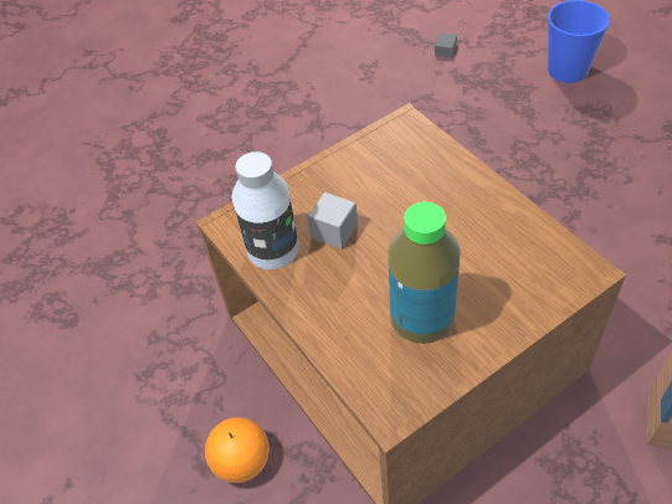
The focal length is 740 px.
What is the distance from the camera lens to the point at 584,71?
41.74 inches

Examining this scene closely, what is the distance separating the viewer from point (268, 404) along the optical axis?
2.599ft

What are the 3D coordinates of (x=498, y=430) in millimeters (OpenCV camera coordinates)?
(160, 175, 721)

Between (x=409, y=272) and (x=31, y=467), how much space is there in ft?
1.558

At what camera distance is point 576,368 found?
752 mm

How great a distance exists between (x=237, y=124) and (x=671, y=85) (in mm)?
625

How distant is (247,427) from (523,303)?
0.289 m

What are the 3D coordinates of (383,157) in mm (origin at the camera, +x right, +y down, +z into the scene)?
(49, -99, 769)

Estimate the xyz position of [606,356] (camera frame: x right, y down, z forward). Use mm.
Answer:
(293, 114, 795)

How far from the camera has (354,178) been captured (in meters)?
0.753

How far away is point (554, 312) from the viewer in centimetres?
63.6

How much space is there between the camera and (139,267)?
3.029 ft

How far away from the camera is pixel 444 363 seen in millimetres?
613

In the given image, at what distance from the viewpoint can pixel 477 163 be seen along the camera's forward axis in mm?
753

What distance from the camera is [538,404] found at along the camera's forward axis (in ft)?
2.459
